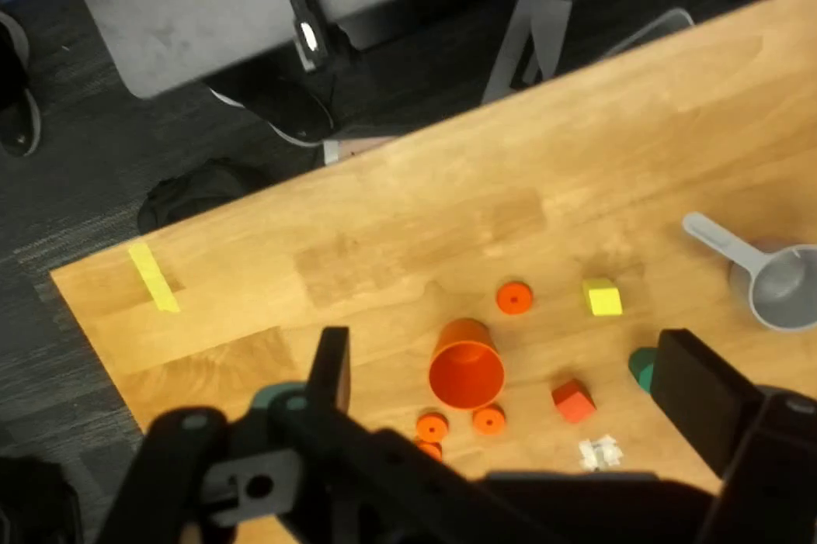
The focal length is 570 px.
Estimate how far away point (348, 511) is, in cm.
9.5
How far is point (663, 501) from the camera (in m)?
0.090
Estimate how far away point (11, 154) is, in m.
1.437
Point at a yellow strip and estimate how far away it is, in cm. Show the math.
Location: (155, 278)
Edges: (135, 243), (171, 312)
Span in the image = sqrt((171 - 135)**2 + (312 - 243)**2) = 78 px
Actual span ~ 8.8 cm
Depth = focal length * actual span / span in the image = 570 * 8.8 / 78 = 64.3 cm
